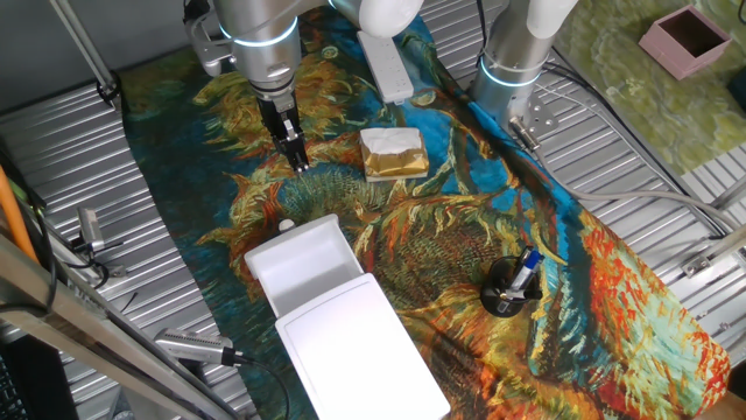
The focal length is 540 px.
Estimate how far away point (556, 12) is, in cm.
91.2
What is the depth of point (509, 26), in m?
0.97
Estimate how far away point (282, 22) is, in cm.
66.7
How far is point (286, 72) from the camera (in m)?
0.74
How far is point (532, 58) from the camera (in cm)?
101.4
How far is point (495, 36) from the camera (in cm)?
101.5
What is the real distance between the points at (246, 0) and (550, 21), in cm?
55.8
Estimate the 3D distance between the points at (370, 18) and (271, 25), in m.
0.13
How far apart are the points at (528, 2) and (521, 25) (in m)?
0.06
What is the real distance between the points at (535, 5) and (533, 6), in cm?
0.5
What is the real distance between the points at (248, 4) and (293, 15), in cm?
7.6
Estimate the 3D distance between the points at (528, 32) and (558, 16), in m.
0.06
